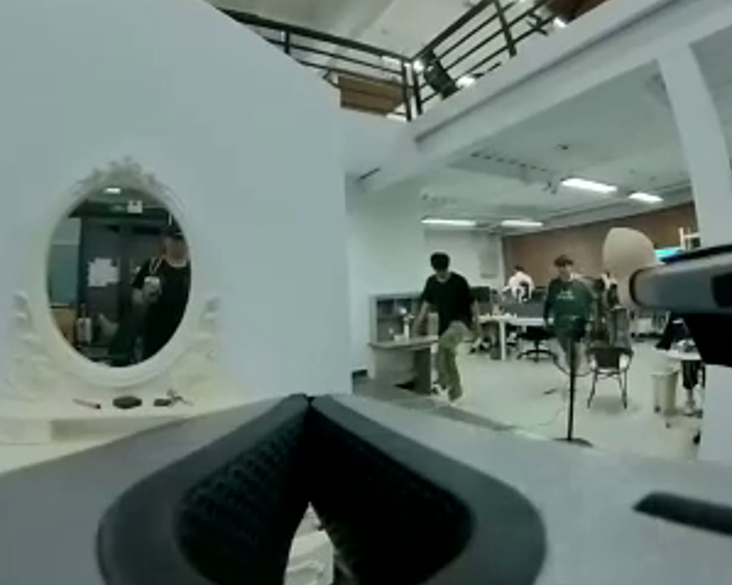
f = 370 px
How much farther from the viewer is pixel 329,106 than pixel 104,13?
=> Approximately 1.8 ft.
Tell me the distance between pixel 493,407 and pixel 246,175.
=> Around 12.1 ft.
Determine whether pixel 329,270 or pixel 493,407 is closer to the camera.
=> Pixel 329,270 sits closer.
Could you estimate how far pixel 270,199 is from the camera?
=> 4.2 ft, roughly.
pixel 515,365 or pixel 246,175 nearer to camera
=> Pixel 246,175, I think.
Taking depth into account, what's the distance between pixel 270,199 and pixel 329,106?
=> Close to 1.7 ft.
